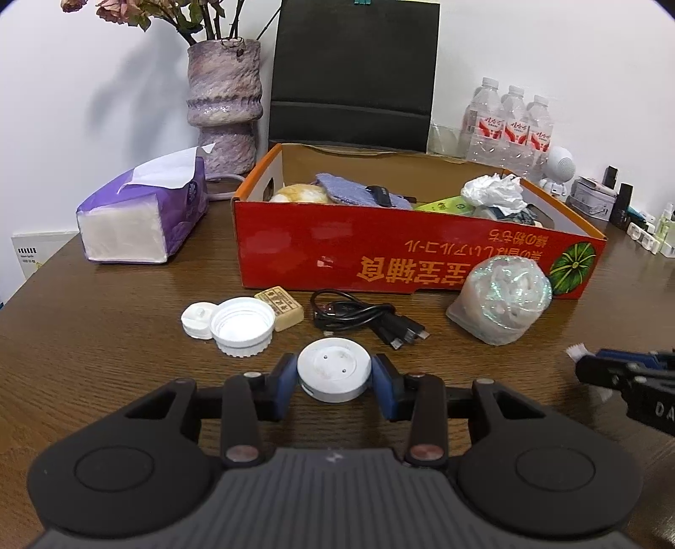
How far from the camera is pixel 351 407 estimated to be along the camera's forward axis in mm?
156

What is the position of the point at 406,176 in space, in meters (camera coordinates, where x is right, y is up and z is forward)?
(0.099, 0.149, 0.410)

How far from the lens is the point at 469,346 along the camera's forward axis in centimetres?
20.0

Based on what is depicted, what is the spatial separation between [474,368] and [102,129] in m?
0.83

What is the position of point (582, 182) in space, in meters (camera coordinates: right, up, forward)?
(0.603, 0.247, 0.562)

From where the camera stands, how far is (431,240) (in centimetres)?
21.3

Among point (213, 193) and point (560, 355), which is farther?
point (213, 193)

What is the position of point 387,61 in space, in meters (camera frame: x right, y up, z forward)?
(0.082, 0.347, 0.396)

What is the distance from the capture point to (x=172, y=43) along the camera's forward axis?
43.7 centimetres

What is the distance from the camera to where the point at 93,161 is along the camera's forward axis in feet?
1.84

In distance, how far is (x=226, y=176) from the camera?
1.507 feet

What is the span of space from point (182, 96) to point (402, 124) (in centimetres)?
44.3

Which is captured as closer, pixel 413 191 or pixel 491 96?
pixel 413 191

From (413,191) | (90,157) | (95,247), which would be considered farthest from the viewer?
(90,157)

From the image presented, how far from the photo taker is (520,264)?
0.606ft

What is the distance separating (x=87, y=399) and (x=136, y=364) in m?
0.04

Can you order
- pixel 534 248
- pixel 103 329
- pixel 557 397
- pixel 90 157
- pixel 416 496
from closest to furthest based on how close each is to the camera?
pixel 416 496 < pixel 557 397 < pixel 103 329 < pixel 534 248 < pixel 90 157

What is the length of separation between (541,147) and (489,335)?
1.809 feet

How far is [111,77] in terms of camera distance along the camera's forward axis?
17.91 inches

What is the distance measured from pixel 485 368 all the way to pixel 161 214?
0.28m

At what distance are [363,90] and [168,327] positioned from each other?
0.43 m

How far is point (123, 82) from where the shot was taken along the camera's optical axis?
46.9 centimetres

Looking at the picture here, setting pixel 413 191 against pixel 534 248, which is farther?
pixel 413 191
